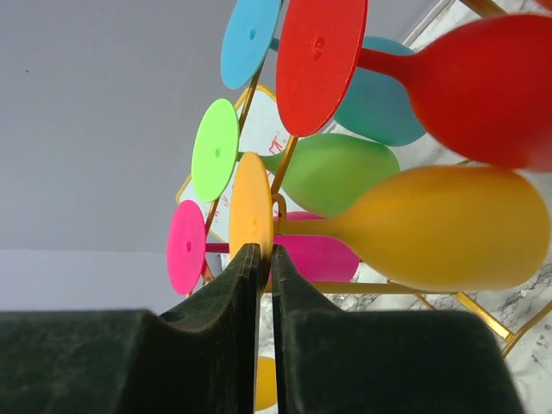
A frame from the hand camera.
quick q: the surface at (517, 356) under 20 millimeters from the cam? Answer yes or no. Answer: No
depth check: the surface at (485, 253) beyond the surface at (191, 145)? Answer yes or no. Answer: No
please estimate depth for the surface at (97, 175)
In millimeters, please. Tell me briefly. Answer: It's about 657 millimeters away.
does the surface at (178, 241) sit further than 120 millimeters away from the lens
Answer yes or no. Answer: Yes
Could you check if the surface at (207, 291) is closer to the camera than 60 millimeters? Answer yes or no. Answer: No
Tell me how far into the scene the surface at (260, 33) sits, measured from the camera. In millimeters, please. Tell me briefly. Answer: Close to 214 millimeters.
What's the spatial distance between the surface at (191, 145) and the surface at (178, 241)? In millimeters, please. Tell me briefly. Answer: They're about 401 millimeters apart.
